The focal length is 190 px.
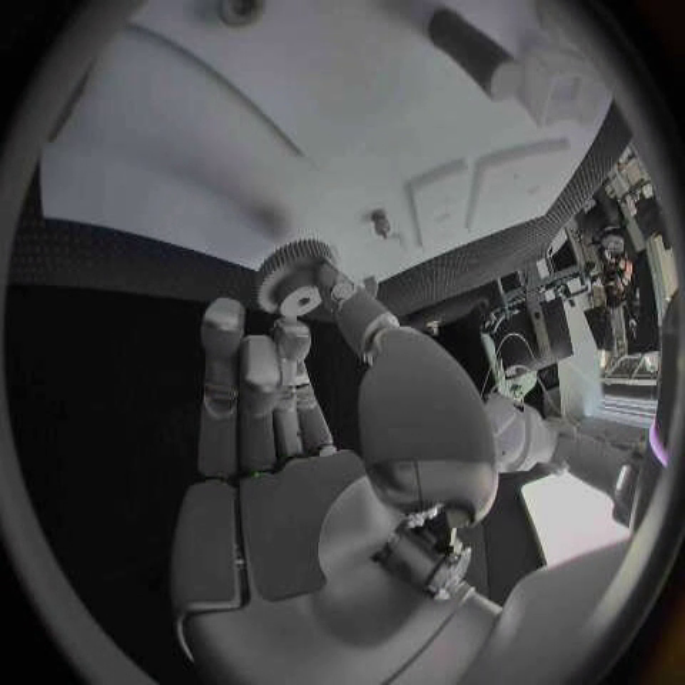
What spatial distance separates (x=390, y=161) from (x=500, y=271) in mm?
543

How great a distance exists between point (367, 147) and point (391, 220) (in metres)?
0.08

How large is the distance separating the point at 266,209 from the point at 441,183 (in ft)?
0.44

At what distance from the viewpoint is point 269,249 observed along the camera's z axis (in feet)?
0.54

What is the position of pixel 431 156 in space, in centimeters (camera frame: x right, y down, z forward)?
(6.6, -10.4, 10.0)

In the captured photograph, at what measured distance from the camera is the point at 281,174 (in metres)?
0.10

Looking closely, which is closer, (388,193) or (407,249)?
(388,193)

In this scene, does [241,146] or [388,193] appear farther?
[388,193]

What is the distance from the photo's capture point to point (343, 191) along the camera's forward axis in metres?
0.12

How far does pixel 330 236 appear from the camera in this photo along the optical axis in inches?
6.73

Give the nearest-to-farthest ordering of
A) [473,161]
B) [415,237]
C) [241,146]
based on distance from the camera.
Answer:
[241,146] → [473,161] → [415,237]

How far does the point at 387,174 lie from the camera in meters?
0.12

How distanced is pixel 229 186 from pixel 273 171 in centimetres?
2.8

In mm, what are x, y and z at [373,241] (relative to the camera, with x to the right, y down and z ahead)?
(40, -88, 197)

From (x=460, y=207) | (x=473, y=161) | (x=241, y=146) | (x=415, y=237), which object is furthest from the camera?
(x=415, y=237)

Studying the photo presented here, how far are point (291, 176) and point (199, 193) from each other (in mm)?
59

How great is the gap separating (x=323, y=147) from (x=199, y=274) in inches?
6.18

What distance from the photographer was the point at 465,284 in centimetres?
47.0

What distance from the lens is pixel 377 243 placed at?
20.1 centimetres

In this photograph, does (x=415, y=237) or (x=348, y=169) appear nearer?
(x=348, y=169)

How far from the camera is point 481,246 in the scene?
0.841 ft

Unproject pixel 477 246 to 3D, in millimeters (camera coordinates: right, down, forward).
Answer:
(234, -128, 254)

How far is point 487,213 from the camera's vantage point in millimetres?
166
